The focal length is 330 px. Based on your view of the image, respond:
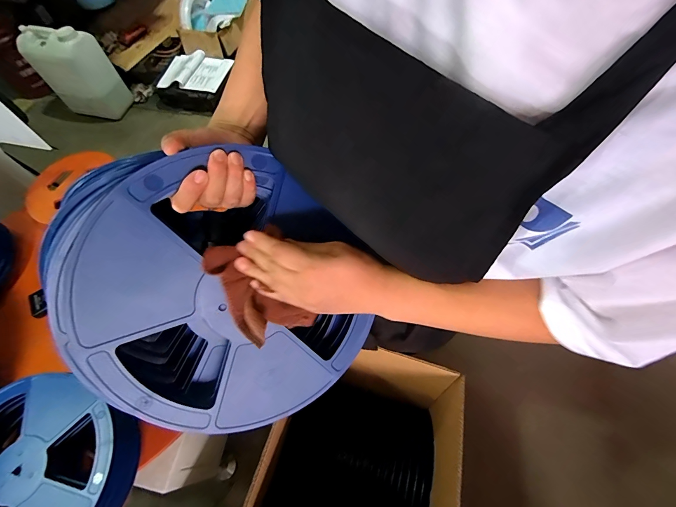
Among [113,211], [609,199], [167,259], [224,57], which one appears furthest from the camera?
[224,57]

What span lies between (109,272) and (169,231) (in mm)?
64

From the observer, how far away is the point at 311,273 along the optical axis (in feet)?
1.033

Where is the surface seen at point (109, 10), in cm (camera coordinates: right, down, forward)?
(-125.2, -132.7, 180.3)

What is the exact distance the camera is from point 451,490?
61.0 centimetres

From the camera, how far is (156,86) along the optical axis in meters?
1.673

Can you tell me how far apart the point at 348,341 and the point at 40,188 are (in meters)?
1.038

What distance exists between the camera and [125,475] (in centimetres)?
59.4

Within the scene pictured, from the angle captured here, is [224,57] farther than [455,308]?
Yes

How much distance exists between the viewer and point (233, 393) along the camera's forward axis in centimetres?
38.4

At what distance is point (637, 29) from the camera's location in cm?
13.9

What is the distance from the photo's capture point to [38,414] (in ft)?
1.970

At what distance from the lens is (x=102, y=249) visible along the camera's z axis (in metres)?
0.304

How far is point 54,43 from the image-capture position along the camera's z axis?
1.424 metres

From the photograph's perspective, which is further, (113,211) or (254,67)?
(254,67)

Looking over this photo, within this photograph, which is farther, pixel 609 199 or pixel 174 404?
pixel 174 404

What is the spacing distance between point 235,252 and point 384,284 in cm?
16.0

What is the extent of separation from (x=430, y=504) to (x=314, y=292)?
2.229 feet

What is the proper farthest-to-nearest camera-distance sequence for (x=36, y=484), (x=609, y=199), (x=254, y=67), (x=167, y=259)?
(x=36, y=484), (x=254, y=67), (x=167, y=259), (x=609, y=199)

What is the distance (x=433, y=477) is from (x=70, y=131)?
81.41 inches

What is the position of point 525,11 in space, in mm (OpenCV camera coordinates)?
(89, -115, 156)

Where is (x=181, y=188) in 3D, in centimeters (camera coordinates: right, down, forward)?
(-15.4, -6.4, 32.3)

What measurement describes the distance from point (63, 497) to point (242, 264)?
1.812ft
